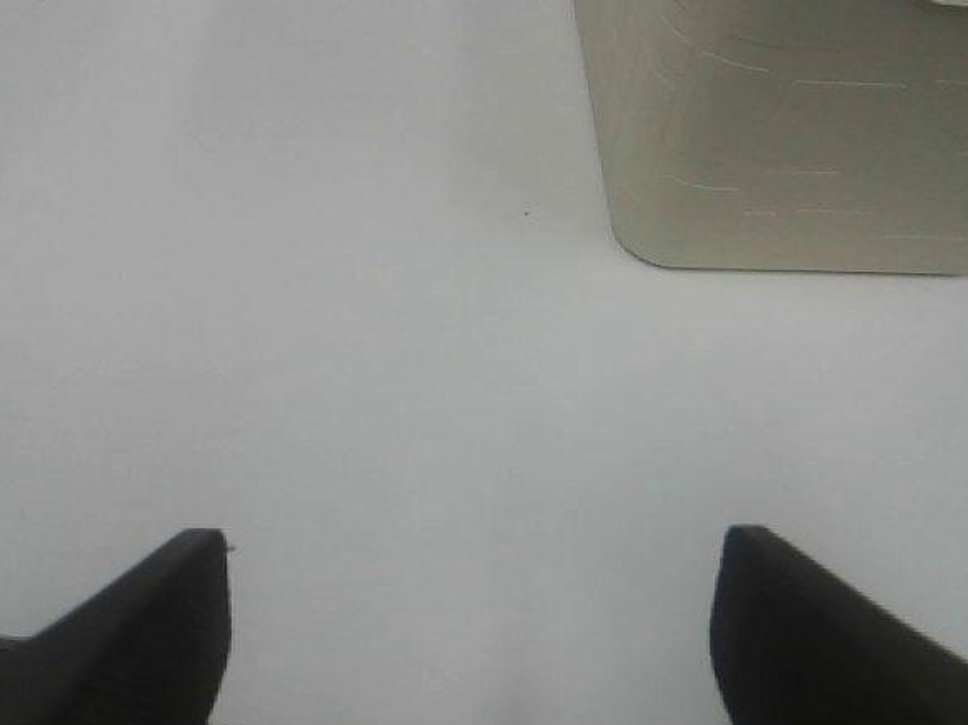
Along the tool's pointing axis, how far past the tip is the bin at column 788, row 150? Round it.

It's 11 inches.

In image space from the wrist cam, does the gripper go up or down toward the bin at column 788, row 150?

The gripper should go up.

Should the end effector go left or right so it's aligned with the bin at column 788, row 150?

Right, no doubt.

